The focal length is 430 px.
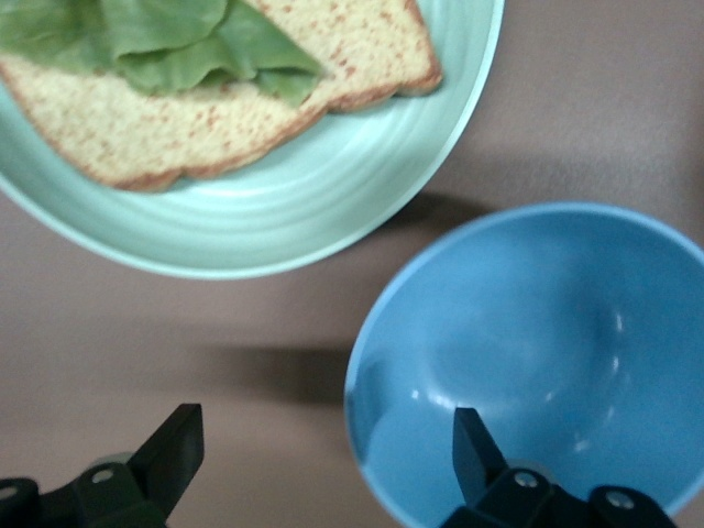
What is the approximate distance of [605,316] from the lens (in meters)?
0.179

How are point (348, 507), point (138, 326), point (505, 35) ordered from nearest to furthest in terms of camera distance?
1. point (505, 35)
2. point (138, 326)
3. point (348, 507)

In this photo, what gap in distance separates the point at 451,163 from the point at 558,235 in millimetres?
51

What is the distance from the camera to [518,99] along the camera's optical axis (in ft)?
0.563

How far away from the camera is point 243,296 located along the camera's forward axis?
0.188 metres

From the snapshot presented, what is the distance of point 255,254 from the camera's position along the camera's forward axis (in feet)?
0.544

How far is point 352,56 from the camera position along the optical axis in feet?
0.475

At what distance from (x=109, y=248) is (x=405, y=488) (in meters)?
0.144

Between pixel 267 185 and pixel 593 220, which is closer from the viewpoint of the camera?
pixel 593 220

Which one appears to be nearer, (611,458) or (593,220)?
(593,220)

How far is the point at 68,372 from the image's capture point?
7.67 inches

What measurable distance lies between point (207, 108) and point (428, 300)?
11.2cm

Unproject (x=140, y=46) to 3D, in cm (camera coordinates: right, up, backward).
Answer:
(-6.5, 6.7, -12.8)

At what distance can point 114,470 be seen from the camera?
0.352 feet

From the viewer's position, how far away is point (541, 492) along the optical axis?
0.326 ft

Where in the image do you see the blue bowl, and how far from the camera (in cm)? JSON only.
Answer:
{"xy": [549, 330], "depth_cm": 18.7}

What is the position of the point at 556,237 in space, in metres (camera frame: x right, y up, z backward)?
(0.077, 0.012, -0.163)

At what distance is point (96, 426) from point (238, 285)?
10.0 centimetres
